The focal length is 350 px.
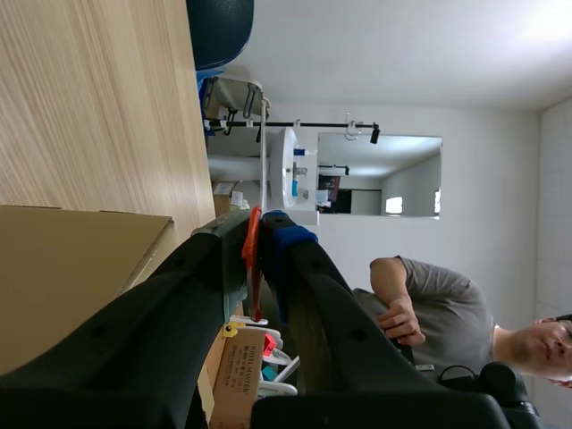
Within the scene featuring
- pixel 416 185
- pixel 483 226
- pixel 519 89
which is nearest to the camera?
pixel 519 89

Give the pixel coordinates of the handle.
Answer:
(252, 262)

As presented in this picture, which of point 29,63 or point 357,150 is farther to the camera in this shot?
point 357,150

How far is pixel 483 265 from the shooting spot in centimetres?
236.2

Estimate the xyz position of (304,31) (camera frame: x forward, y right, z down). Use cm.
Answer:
(158.2, 5.9, -82.4)

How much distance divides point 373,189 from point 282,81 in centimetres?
105.8

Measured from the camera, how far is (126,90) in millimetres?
309

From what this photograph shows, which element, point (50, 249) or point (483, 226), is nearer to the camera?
point (50, 249)

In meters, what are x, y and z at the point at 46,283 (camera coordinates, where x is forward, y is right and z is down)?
(0.133, -0.095, 0.028)

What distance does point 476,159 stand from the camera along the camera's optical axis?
235.5 cm

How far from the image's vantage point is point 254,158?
2.32 metres

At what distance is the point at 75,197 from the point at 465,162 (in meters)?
2.52

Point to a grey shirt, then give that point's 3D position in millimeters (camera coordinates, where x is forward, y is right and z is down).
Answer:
[448,312], at (925, 419, 267)

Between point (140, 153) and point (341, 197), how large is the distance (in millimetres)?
2356

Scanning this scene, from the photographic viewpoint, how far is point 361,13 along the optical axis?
1431 mm

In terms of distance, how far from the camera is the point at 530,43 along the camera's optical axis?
1.56m

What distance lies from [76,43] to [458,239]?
2521 mm

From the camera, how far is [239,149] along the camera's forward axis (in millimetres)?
2389

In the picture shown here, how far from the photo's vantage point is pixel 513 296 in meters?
2.34
